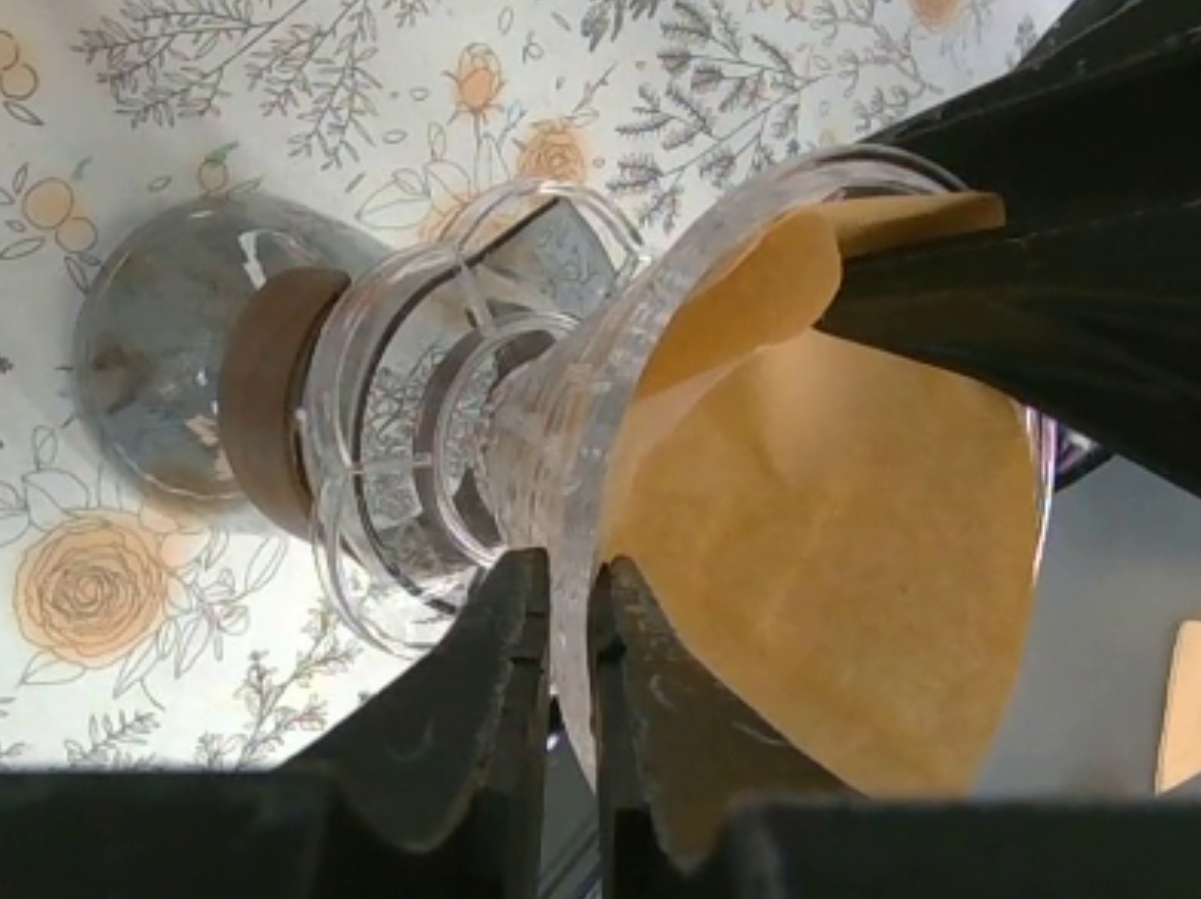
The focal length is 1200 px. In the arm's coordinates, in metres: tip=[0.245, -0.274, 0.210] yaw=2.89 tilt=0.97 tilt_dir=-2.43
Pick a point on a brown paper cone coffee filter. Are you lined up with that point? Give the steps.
Brown paper cone coffee filter: pixel (826, 503)
Where the gripper would land, going straight down: (68, 420)
Error right in the picture ≈ 0.059 m
Error up in the picture ≈ 0.002 m
Picture right, in the arm's axes = (cos(yaw), sin(yaw)) = (cos(2.89), sin(2.89)) = (-0.969, 0.249)
Picture up, in the arm's axes = (-sin(yaw), cos(yaw)) = (-0.249, -0.969)
Move = error right × picture right + error up × picture up = 0.059 × (-0.969, 0.249) + 0.002 × (-0.249, -0.969) = (-0.058, 0.013) m
New position = tip + move = (0.245, -0.274) + (-0.058, 0.013) = (0.187, -0.261) m
Length of the move = √((-0.058)² + 0.013²) = 0.059 m
Lined up (within 0.02 m)? 0.059 ≥ 0.02, so no
